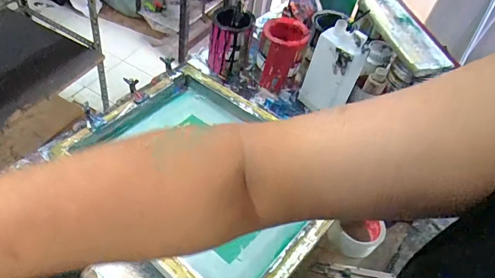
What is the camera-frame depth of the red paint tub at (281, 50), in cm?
94.2
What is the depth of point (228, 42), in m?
0.93
